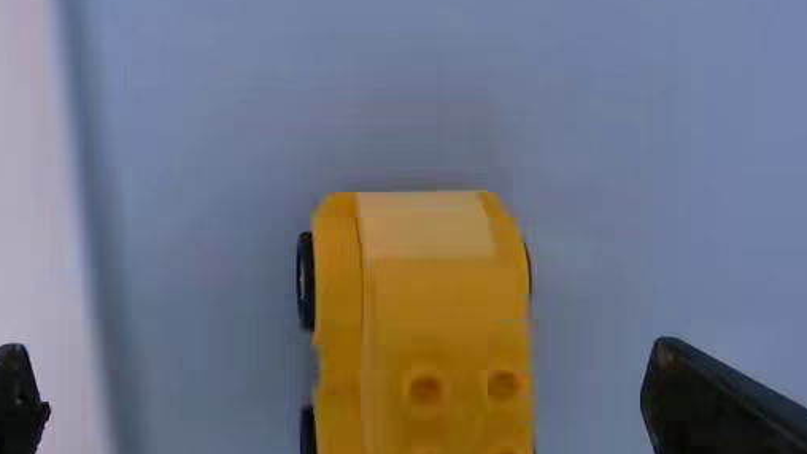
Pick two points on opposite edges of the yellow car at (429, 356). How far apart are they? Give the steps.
Physical size ≈ 4.7 cm
Endpoints: (316, 356), (531, 356)
Size in the image = 531 - 316 = 215 px
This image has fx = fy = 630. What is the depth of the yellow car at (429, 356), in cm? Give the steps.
Distance = focal length * physical size / size in the image = 630 * 4.7 / 215 = 13.8 cm
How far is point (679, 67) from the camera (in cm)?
19.7
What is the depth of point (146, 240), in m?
0.178
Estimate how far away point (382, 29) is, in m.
0.190
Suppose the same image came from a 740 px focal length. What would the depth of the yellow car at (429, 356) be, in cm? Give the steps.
Distance = focal length * physical size / size in the image = 740 * 4.7 / 215 = 16.2 cm
